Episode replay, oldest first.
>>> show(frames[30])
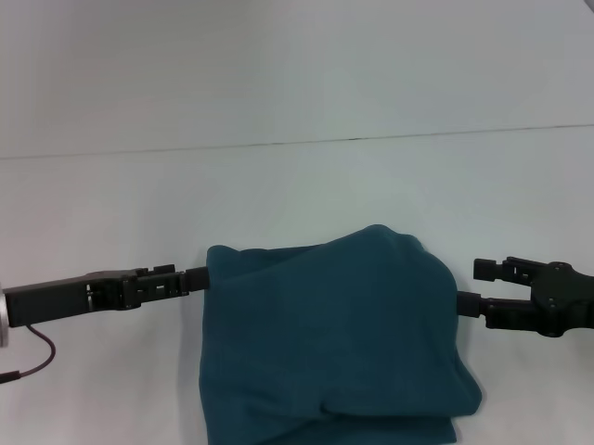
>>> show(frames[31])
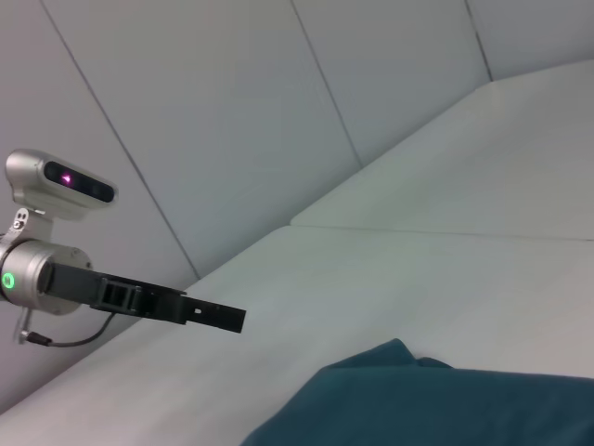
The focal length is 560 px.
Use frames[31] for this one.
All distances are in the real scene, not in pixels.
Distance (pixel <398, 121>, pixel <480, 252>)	61.5cm.
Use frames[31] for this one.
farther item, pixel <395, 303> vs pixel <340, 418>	Pixel <395, 303>.
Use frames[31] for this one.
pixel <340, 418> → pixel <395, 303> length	22.5cm.
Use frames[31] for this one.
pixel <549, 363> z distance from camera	39.9cm.
